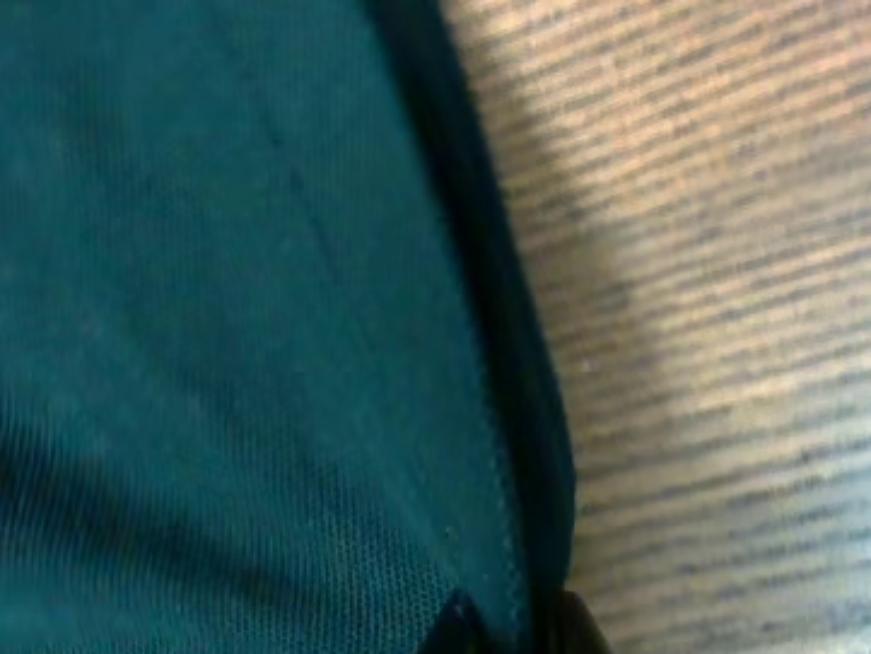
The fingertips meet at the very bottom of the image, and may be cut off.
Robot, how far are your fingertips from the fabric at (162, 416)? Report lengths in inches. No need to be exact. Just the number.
2

